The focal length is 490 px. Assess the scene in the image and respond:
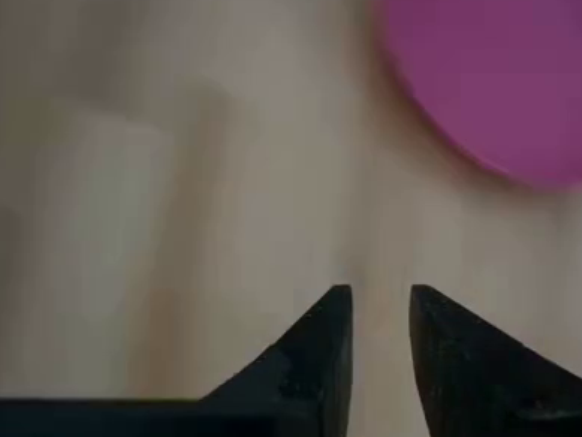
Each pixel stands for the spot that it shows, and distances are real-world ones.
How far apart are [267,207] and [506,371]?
7.13 inches

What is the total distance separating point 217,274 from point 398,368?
0.102 meters

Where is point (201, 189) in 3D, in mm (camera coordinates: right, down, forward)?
(-41, -13, 232)

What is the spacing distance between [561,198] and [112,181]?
0.820ft

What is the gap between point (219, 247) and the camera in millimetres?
230

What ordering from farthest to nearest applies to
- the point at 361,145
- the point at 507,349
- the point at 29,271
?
the point at 361,145 → the point at 29,271 → the point at 507,349

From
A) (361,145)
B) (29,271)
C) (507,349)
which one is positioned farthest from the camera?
(361,145)

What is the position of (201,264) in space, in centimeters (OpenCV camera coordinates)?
(-4.0, 2.1, 22.7)

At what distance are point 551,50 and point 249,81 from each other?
19.4 centimetres

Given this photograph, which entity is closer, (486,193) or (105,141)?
(105,141)

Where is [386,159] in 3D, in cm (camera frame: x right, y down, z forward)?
(5.2, -3.2, 25.7)

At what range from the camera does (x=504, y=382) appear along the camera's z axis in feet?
0.199

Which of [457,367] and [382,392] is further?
[382,392]

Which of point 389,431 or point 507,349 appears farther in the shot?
point 389,431

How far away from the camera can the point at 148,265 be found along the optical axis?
0.221m

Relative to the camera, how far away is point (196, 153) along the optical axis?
0.767 ft

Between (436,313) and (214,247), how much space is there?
0.156 meters

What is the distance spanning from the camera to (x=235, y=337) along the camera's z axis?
0.738ft

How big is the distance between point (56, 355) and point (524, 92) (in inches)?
11.04

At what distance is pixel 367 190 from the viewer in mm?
252

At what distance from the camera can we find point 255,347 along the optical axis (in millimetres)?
226

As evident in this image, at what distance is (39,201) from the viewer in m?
0.215

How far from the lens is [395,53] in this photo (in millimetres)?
256
